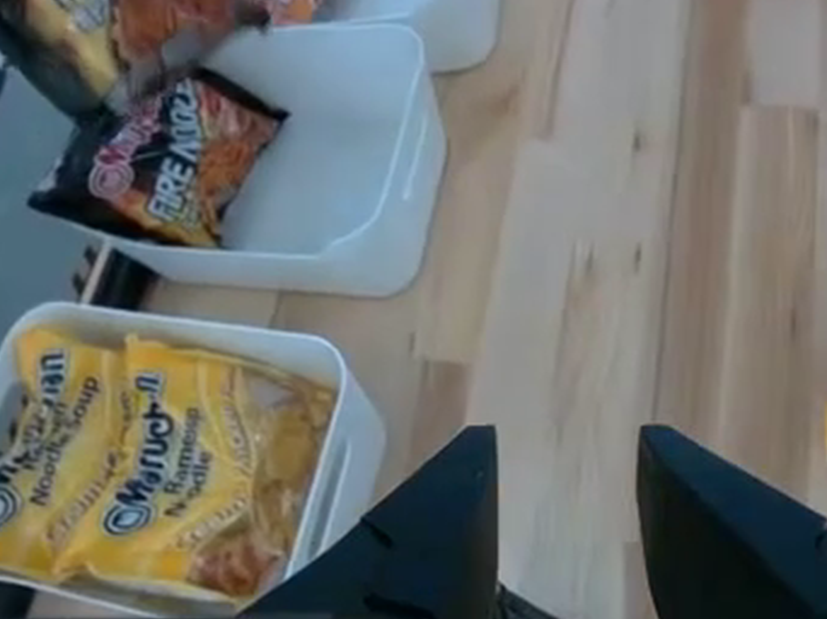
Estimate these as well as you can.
Is the white bin at (x=354, y=136) left or right of the robot hand? Return JSON.
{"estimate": "left"}
Do I correct left or right to get aligned with the dark crinkly plastic noodle packet at (x=102, y=8)? Return JSON.
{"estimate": "left"}
Along the viewing direction, how far away is the dark crinkly plastic noodle packet at (x=102, y=8)? (Unit: inches) Return JSON.
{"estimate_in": 13}
How much more must the gripper move forward for its fingers to be level with the white bin at (x=354, y=136)? (Unit: inches) Return JSON.
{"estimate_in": 17}
As the gripper's camera sees it, which way, up or down, to aim at the dark crinkly plastic noodle packet at (x=102, y=8)? Return JSON.
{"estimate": "up"}
